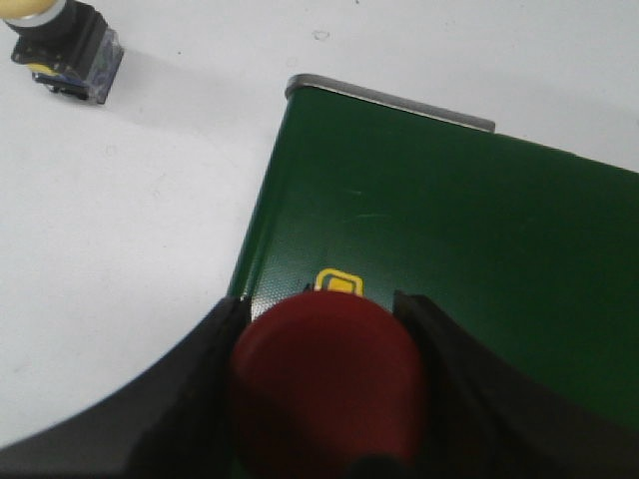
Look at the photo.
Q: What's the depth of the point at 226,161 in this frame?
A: 25.4 centimeters.
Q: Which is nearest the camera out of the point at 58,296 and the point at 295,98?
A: The point at 295,98.
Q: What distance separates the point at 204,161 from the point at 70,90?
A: 7.3 centimeters.
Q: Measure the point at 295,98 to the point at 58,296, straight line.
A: 14.7 centimeters.
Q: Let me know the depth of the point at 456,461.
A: 8.3 centimeters.
